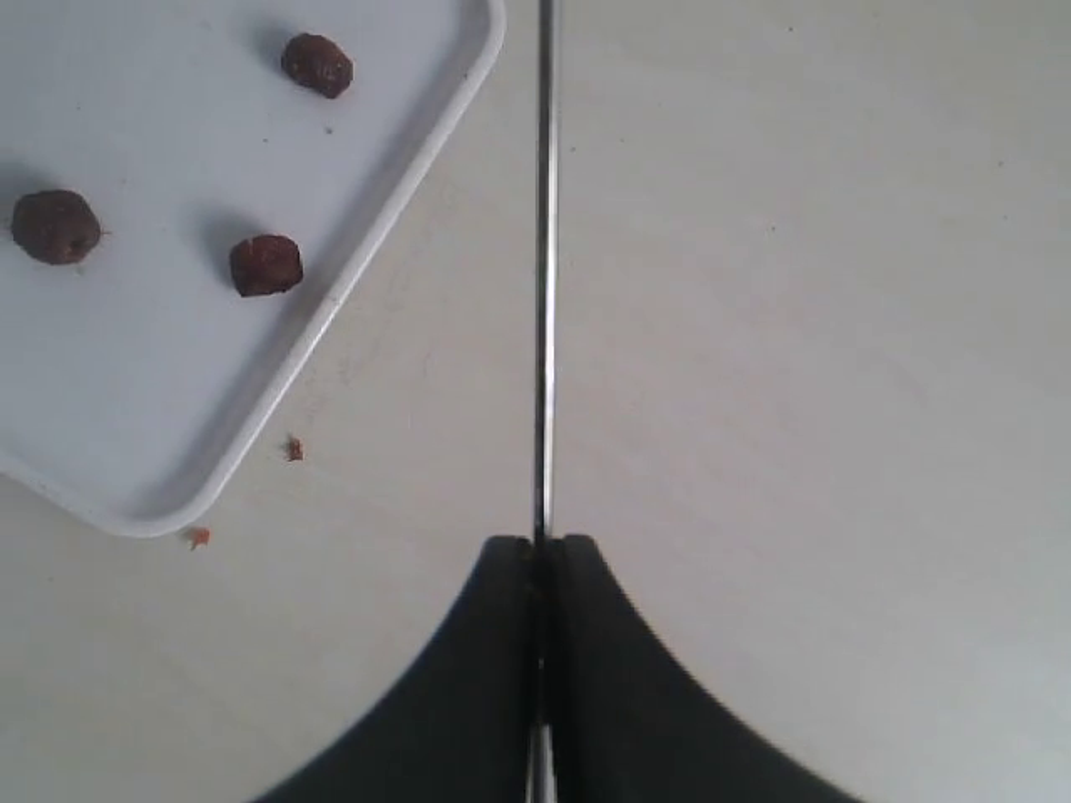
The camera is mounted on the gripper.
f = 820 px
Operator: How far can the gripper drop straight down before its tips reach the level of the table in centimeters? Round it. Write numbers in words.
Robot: twenty-one centimetres
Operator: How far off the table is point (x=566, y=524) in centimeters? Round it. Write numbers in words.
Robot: zero centimetres
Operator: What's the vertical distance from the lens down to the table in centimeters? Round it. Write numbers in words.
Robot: thirty-three centimetres
